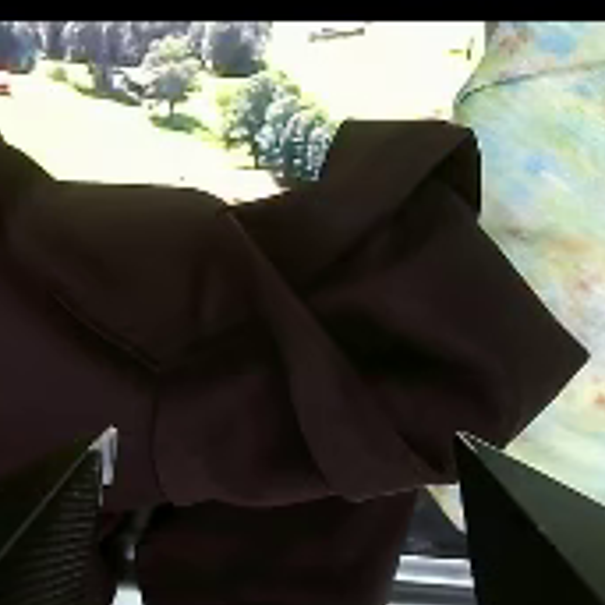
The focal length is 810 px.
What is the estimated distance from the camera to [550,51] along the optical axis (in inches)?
13.84

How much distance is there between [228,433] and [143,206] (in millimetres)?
97

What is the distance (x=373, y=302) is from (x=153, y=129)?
5.46 inches

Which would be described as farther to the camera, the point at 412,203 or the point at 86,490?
the point at 412,203

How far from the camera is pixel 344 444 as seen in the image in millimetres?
258

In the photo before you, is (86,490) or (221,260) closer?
(86,490)

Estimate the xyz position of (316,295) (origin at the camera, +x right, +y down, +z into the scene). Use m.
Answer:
(0.005, -0.002, 0.293)

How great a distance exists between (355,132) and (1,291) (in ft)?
0.501

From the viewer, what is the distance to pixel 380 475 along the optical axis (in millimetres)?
255

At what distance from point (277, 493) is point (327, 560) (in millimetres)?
119

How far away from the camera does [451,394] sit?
28.3cm

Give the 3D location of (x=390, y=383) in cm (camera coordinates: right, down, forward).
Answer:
(3.1, 2.8, 28.3)

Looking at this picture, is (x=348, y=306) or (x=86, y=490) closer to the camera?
(x=86, y=490)

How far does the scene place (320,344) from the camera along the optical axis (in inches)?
10.58

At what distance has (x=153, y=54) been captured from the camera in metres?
0.359

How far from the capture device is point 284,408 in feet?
0.905

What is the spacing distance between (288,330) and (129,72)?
6.18 inches

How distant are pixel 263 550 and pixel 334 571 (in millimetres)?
35

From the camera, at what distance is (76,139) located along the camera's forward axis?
361 millimetres

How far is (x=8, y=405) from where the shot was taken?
0.305 meters

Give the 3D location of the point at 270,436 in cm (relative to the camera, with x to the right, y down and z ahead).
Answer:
(-1.1, 4.6, 27.5)
